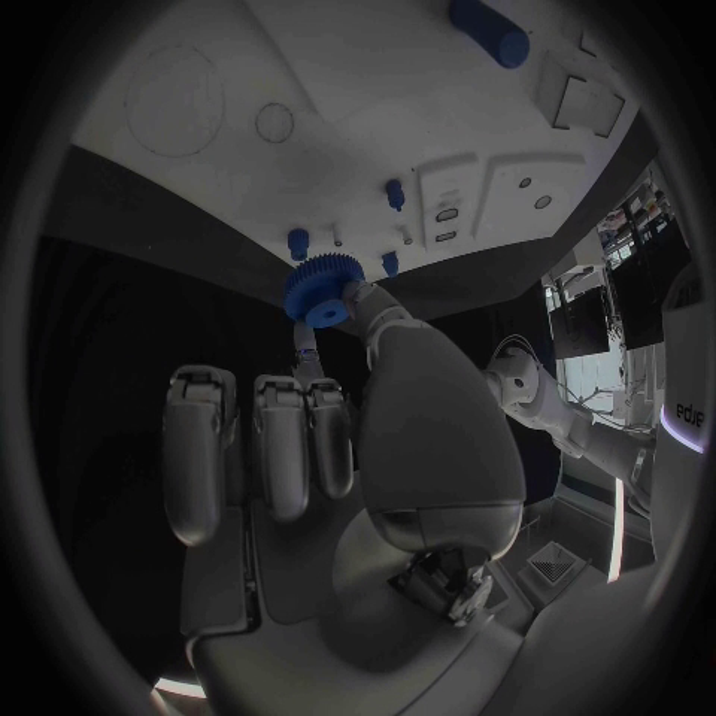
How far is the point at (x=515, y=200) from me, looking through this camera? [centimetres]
I'd say 14.4 cm.
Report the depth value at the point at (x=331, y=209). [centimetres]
Maybe 16.3 cm.
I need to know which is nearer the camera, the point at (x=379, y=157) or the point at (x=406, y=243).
It's the point at (x=379, y=157).
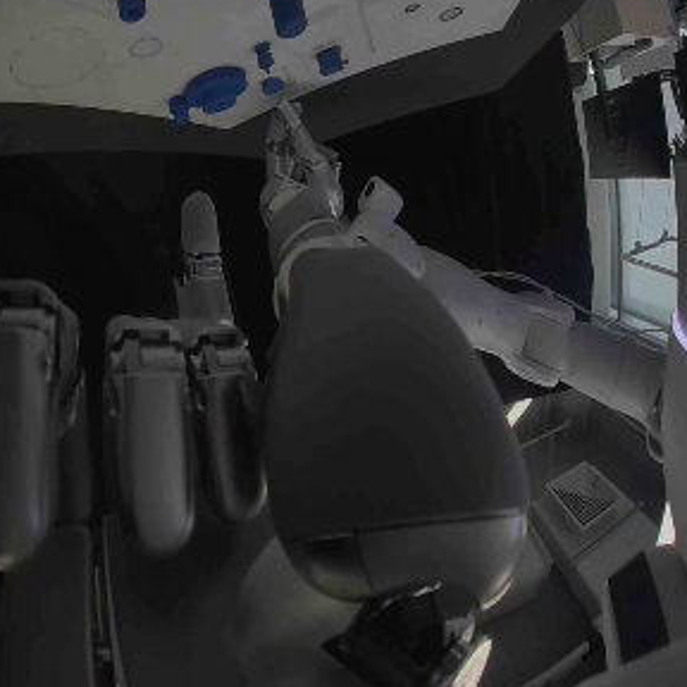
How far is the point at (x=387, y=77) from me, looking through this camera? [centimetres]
I'd say 39.3 cm.
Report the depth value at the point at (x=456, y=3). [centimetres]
Maybe 21.0 cm.
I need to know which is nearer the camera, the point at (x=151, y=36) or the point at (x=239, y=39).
It's the point at (x=151, y=36).
